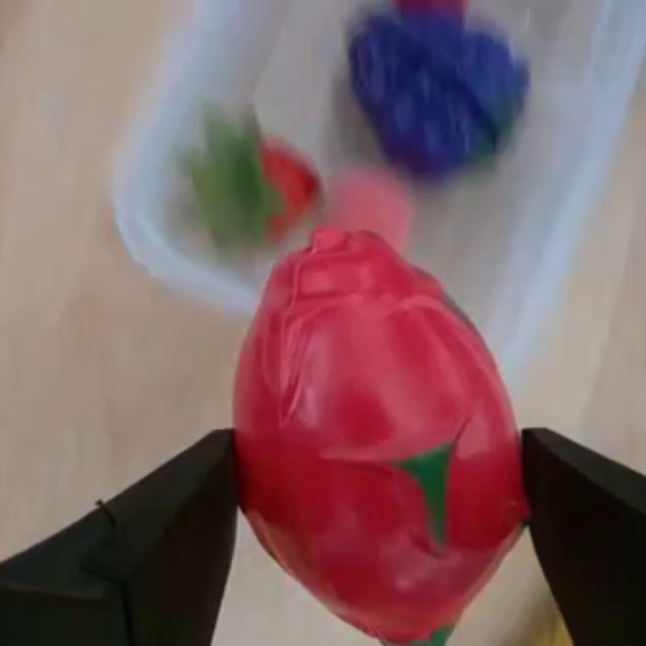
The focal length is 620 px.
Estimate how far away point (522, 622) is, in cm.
22.2
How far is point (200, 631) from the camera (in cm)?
8.1
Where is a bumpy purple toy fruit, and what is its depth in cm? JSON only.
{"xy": [438, 85], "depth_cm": 17.9}
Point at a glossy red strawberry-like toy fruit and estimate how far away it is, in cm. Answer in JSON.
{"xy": [376, 439], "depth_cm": 8.3}
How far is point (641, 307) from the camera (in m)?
0.238
